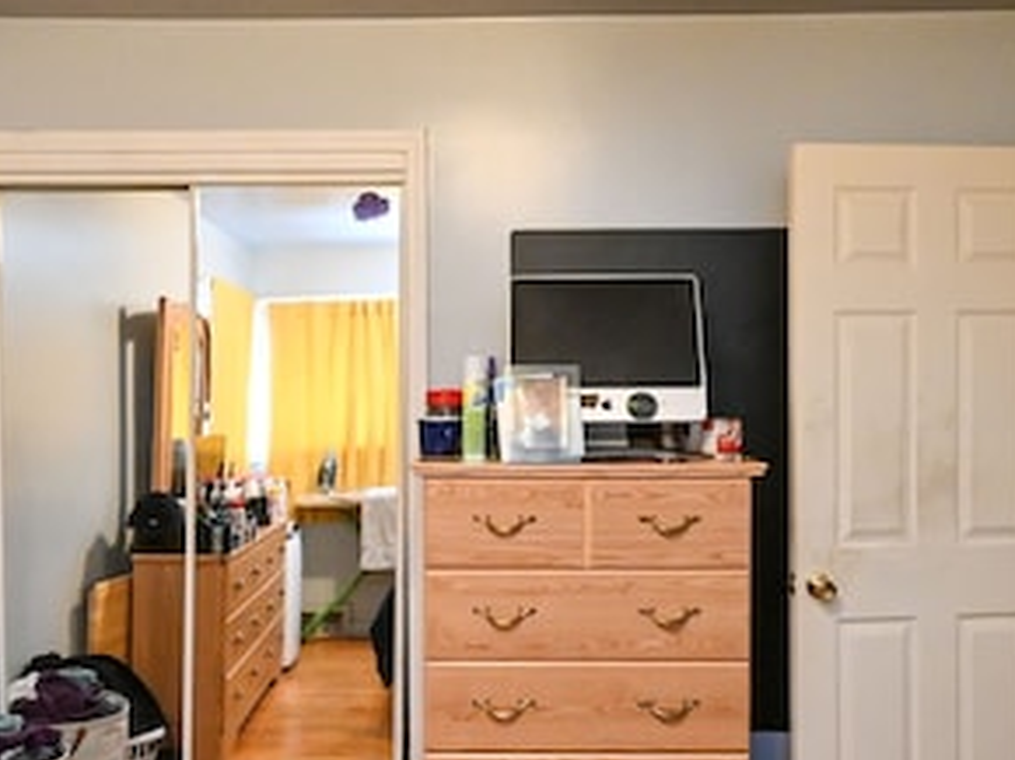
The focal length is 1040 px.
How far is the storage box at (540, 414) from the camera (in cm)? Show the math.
Edge pixels: (540, 365), (540, 465)
True size ≈ 24.1 cm
Size in the image = 465 - 365 = 100 px
Distance from the camera = focal length · true size / size in the image = 1040 · 24.1 / 100 = 250.6 cm
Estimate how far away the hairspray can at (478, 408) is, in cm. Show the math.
Edge pixels: (478, 353), (476, 464)
True size ≈ 27.0 cm
Size in the image = √((478 - 476)² + (464 - 353)²) = 111 px
Distance from the camera = focal length · true size / size in the image = 1040 · 27.0 / 111 = 253.0 cm
